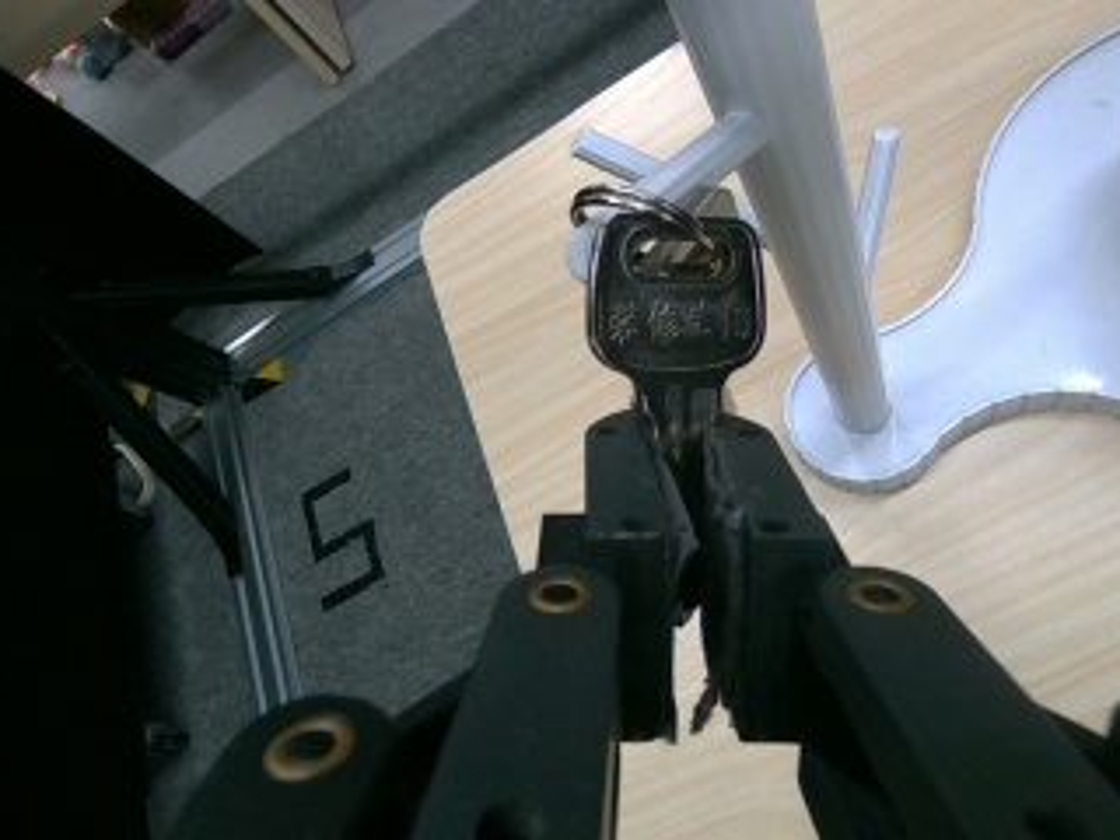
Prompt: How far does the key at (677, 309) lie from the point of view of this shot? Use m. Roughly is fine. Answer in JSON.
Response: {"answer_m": 0.11}

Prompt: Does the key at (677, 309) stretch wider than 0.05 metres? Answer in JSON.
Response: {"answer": false}

